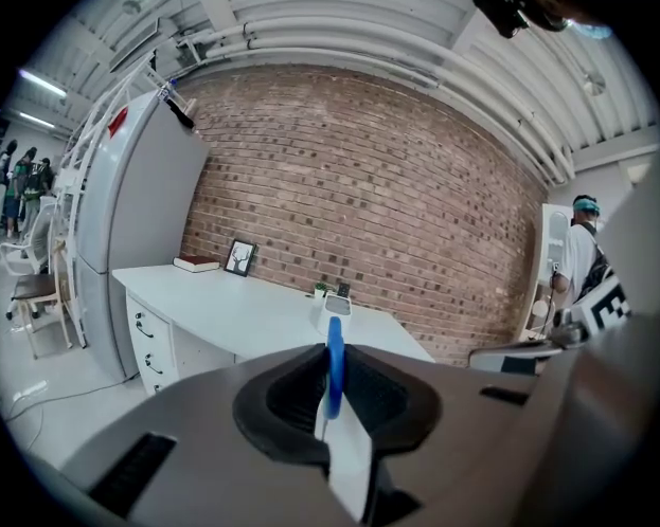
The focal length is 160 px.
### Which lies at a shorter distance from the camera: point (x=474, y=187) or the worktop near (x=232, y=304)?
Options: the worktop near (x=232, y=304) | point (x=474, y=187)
the worktop near (x=232, y=304)

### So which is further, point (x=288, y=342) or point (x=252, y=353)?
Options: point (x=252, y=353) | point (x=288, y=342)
point (x=288, y=342)

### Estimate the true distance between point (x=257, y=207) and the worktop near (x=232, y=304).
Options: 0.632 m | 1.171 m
0.632 m

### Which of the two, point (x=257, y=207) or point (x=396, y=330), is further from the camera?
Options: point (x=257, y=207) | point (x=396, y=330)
point (x=257, y=207)

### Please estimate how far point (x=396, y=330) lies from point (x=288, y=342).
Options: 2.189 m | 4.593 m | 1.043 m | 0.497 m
0.497 m

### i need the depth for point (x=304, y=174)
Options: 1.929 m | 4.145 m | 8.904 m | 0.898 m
0.898 m

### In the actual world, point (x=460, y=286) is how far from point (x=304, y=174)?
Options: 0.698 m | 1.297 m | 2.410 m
1.297 m

